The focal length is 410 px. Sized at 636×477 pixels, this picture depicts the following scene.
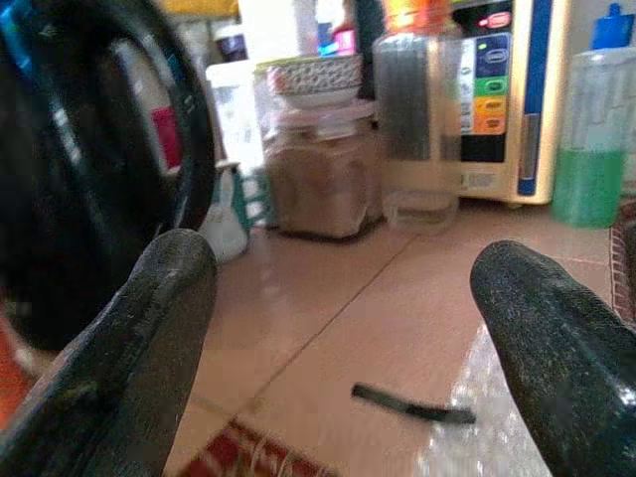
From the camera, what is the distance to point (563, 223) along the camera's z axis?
1.431 ft

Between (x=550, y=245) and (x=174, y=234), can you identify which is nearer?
(x=174, y=234)

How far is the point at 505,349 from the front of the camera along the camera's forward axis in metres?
0.087

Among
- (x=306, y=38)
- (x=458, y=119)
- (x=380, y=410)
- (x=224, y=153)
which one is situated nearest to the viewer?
(x=380, y=410)

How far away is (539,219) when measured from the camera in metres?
0.452

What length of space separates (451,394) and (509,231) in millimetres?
266

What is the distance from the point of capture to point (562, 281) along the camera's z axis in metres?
0.076

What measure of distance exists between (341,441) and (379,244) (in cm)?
24.9

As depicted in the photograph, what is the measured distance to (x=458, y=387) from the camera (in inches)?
8.99

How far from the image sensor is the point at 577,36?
377 millimetres

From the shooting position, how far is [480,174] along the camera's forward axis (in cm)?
46.2

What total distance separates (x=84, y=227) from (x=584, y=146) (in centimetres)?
45.0

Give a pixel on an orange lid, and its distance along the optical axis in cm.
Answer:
[418,16], 37.4 cm

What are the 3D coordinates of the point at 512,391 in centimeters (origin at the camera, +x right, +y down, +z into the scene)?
(4.1, 3.3, 8.6)

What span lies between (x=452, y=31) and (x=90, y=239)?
0.376 m

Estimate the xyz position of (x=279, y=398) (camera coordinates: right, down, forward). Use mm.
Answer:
(-26, 103, 254)

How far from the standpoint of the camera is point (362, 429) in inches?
8.85

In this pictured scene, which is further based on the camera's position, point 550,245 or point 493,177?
point 493,177
